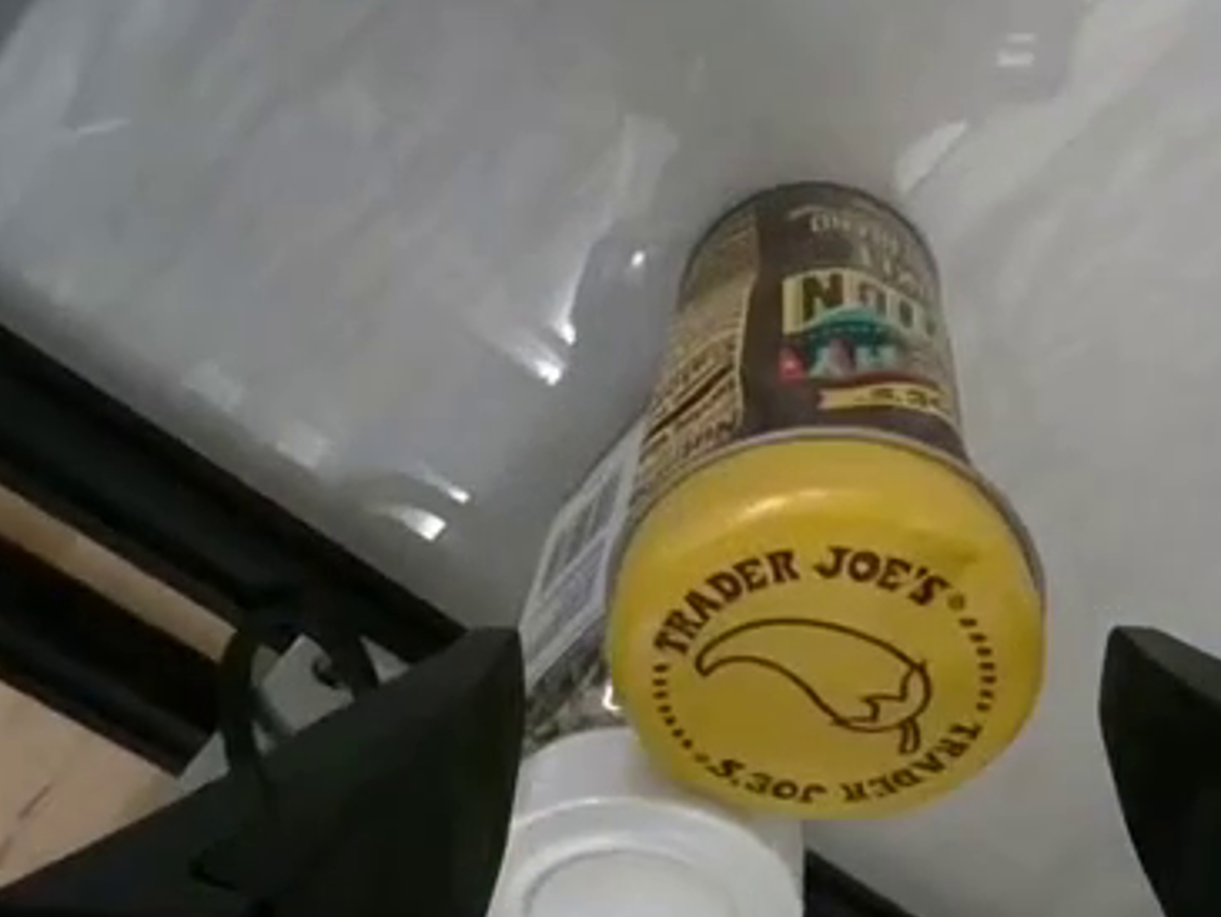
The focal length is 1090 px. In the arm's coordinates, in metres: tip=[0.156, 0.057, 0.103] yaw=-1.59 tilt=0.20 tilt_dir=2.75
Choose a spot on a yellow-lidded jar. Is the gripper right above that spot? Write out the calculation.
Yellow-lidded jar: pixel (817, 647)
Spot straight below the gripper: (826, 619)
Offset right in the image: about -0.001 m
Offset up in the image: about -0.003 m
Image right, in the arm's axes = (cos(yaw), sin(yaw)) = (cos(-1.59), sin(-1.59)) = (-0.019, -1.000)
Image up, in the arm's axes = (-sin(yaw), cos(yaw)) = (1.000, -0.019)
Move = offset right * image right + offset up * image up = -0.001 * (-0.019, -1.000) + (-0.003) * (1.000, -0.019) = (-0.003, 0.001) m
Target = tip + move = (0.156, 0.057) + (-0.003, 0.001) = (0.153, 0.058) m
Distance to move = sqrt((-0.003)^2 + 0.001^2) = 0.003 m
Lined up (within 0.02 m)? 0.003 < 0.02, so yes
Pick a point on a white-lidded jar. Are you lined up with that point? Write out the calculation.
White-lidded jar: pixel (643, 908)
Spot straight below the gripper: (826, 619)
Offset right in the image: about -0.022 m
Offset up in the image: about -0.049 m
Image right, in the arm's axes = (cos(yaw), sin(yaw)) = (cos(-1.59), sin(-1.59)) = (-0.019, -1.000)
Image up, in the arm's axes = (-sin(yaw), cos(yaw)) = (1.000, -0.019)
Move = offset right * image right + offset up * image up = -0.022 * (-0.019, -1.000) + (-0.049) * (1.000, -0.019) = (-0.049, 0.023) m
Target = tip + move = (0.156, 0.057) + (-0.049, 0.023) = (0.107, 0.080) m
Distance to move = sqrt((-0.049)^2 + 0.023^2) = 0.054 m
Lined up (within 0.02 m)? 0.054 >= 0.02, so no
